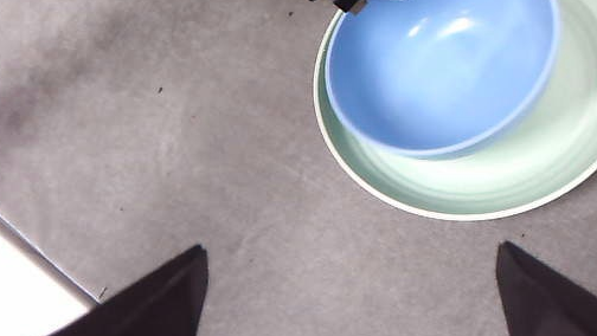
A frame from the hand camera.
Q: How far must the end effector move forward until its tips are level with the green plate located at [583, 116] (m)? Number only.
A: 0.200
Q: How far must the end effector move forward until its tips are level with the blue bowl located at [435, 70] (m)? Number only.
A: 0.247
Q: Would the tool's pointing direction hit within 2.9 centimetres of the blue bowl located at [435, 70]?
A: No.
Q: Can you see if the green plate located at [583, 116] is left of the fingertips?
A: No.
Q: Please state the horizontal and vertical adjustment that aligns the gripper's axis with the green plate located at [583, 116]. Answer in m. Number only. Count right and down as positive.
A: [0.139, 0.035]
